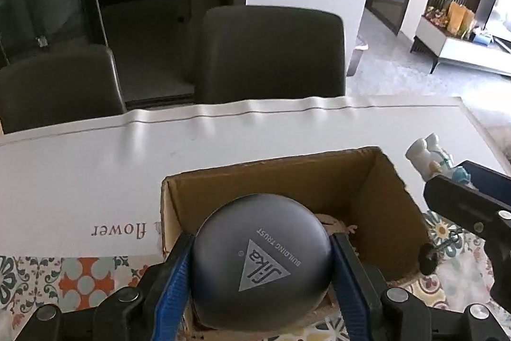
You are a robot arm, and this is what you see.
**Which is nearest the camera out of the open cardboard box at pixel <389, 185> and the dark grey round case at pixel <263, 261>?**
the dark grey round case

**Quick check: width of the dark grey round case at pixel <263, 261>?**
2.1 inches

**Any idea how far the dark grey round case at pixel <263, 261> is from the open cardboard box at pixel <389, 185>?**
9.8 inches

